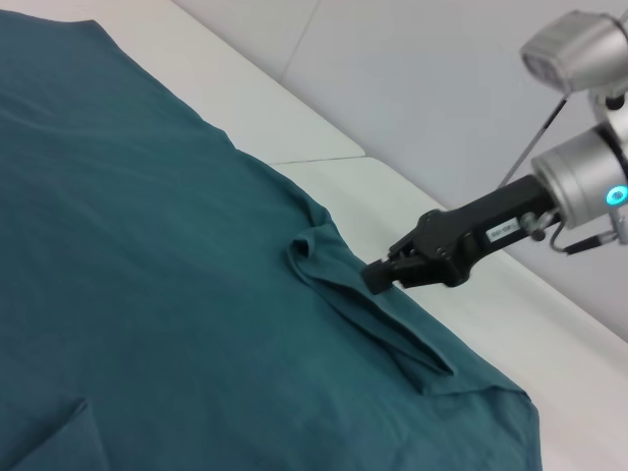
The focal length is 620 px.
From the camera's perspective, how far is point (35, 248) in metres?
0.38

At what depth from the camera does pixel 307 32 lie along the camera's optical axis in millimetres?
965

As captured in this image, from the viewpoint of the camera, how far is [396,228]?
72.4cm

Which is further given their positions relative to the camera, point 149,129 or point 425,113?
point 425,113

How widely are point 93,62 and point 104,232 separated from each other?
1.043 feet

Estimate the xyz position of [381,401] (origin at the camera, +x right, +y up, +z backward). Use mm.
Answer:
(46, -114, -425)

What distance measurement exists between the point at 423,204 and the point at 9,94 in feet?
1.73

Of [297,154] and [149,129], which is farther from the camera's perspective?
[297,154]

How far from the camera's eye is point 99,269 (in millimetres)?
394

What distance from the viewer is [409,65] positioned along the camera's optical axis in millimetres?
886

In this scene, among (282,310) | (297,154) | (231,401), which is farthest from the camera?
(297,154)

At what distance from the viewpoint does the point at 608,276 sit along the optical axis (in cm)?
79.8

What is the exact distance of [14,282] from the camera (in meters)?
0.35

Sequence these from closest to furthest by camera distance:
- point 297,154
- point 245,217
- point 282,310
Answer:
point 282,310, point 245,217, point 297,154

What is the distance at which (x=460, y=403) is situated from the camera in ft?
1.55

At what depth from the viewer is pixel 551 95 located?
795mm

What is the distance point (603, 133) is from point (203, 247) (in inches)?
11.76

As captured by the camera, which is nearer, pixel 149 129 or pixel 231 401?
pixel 231 401

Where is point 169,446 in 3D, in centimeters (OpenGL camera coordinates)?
(-7.1, -10.4, -30.8)

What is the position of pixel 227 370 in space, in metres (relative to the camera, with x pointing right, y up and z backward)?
(-0.052, -0.082, -0.374)

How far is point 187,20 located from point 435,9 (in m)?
0.41

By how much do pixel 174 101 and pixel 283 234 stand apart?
240mm

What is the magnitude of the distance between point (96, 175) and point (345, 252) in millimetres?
231
